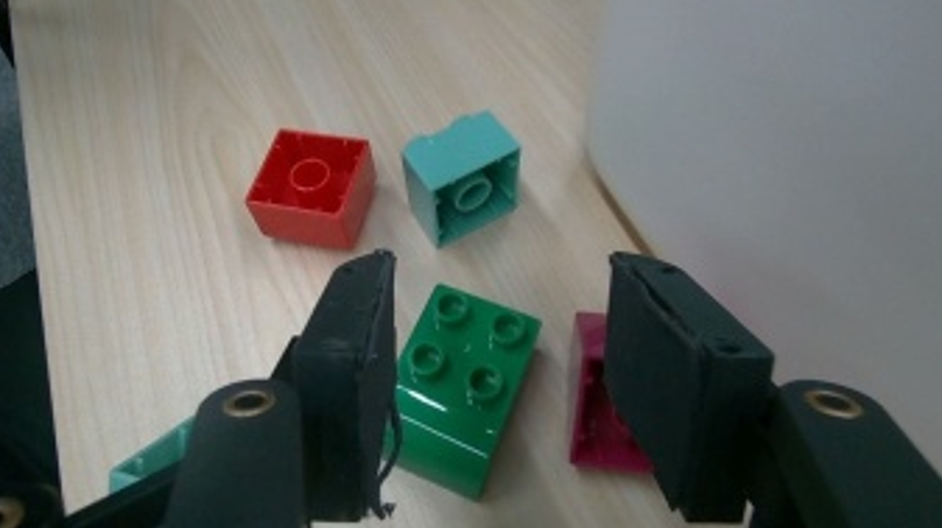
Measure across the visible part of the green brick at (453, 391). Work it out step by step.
Actual size ≈ 4.9 cm
Endpoints: (422, 476), (487, 301)
Size in pixels = √((487 - 422)² + (476 - 301)²) = 187 px
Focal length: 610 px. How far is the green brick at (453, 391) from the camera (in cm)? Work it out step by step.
Distance = focal length × actual size / size in pixels = 610 × 4.9 / 187 = 16.0 cm
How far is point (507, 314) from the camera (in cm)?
16.2
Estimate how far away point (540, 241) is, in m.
0.200
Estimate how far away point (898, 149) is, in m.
0.091
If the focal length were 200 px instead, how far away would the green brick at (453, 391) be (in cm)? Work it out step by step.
Distance = focal length × actual size / size in pixels = 200 × 4.9 / 187 = 5.2 cm
